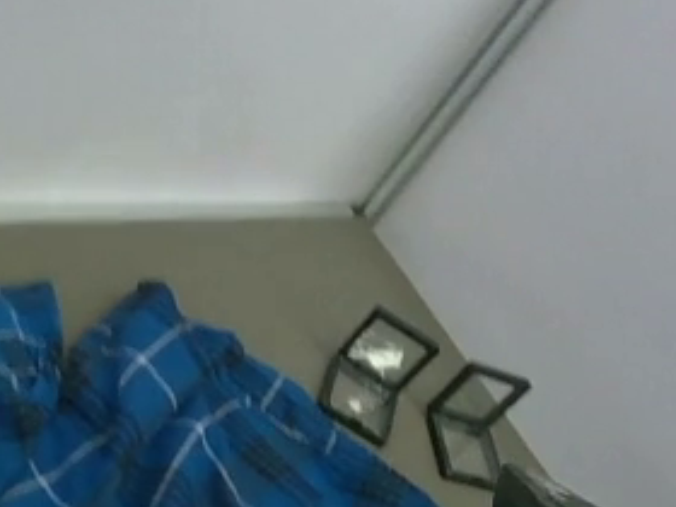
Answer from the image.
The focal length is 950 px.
Q1. Find the depth of the point at (x=187, y=457). In centimetres, please.
A1. 65 cm

Q2. how far away is the point at (x=175, y=293) from the camera in this shot
In centimetres, please.
A2. 82 cm

Q3. What is the distance between the camera and the point at (x=85, y=216) (centimetres)?
A3. 83 cm

Q4. What depth would a depth sensor at the camera report for the point at (x=13, y=146) (centimetres)?
A4. 75 cm

